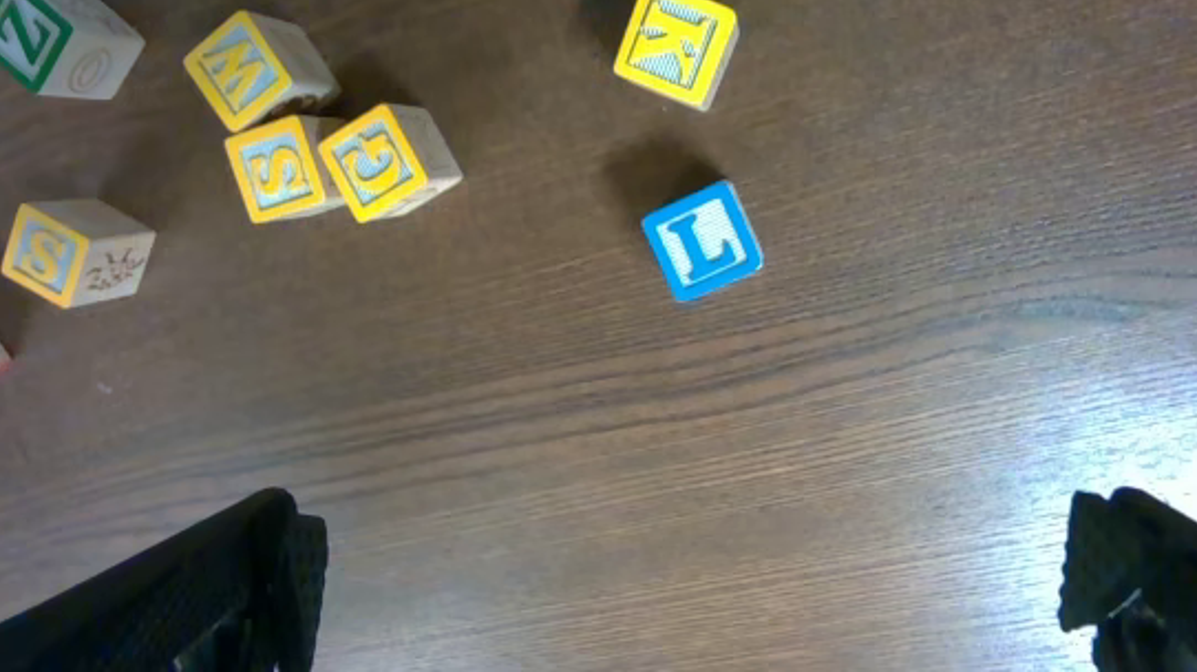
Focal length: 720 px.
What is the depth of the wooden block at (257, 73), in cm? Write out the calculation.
Physical size ≈ 4.0 cm
Opposite edges: (210, 105), (307, 40)
Size in pixels = √((307 − 210)² + (105 − 40)²) = 117 px
Distance = focal length × physical size ÷ size in pixels = 720 × 4.0 ÷ 117 = 24.6 cm
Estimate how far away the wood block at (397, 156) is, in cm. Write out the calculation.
Physical size ≈ 3.9 cm
Opposite edges: (341, 189), (438, 132)
Size in pixels = √((438 − 341)² + (189 − 132)²) = 113 px
Distance = focal length × physical size ÷ size in pixels = 720 × 3.9 ÷ 113 = 24.8 cm
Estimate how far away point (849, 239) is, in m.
0.253
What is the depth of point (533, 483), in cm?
28.4
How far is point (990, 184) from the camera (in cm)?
24.3
